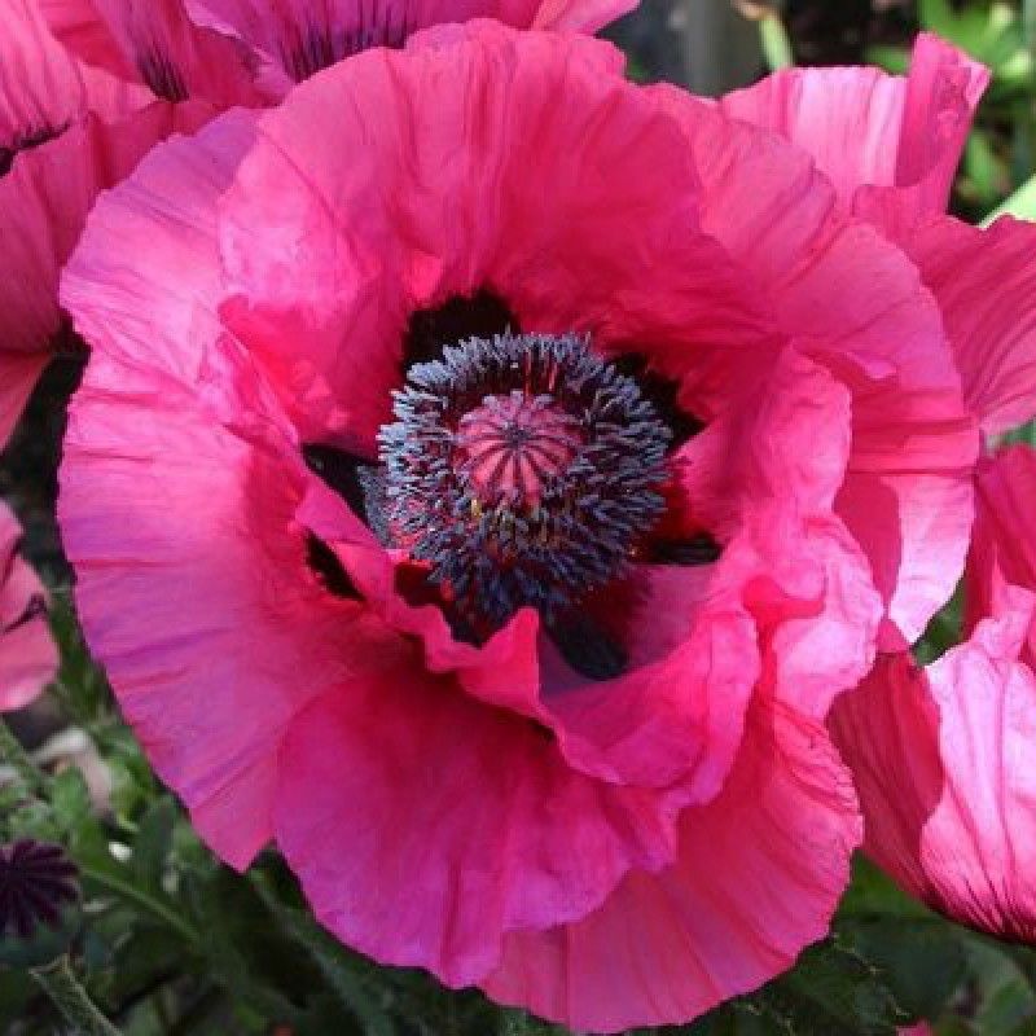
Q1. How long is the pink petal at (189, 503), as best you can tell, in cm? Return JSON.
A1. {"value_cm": 10.0}

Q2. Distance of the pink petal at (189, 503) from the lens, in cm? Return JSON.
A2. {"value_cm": 41.1}

